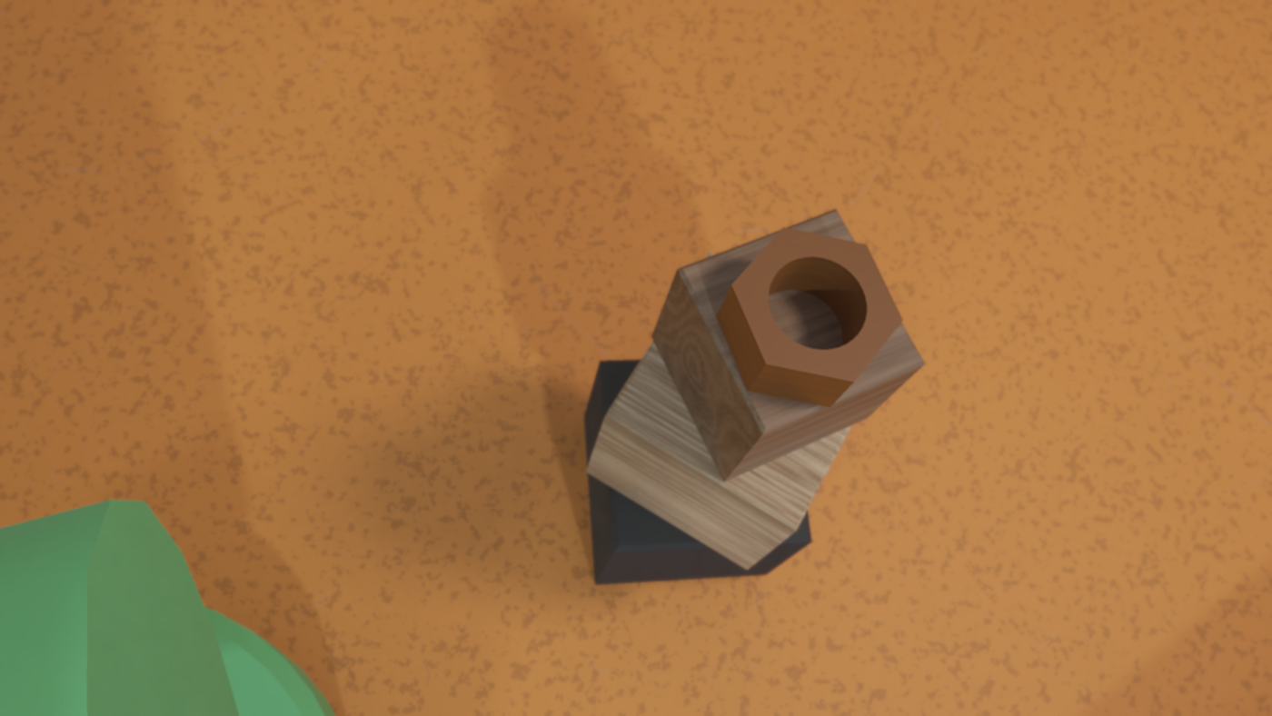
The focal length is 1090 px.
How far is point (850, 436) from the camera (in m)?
0.33
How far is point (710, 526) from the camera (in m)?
0.24
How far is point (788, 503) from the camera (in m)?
0.22
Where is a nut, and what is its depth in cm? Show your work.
Position in the image: (822, 278)
Opposite edges: (746, 385), (868, 248)
Apparent span = sqrt((868 - 746)^2 + (385 - 248)^2) = 183 px
Real span: about 3.1 cm
Distance from the camera = focal length * real span / apparent span = 1090 * 3.1 / 183 = 18.5 cm
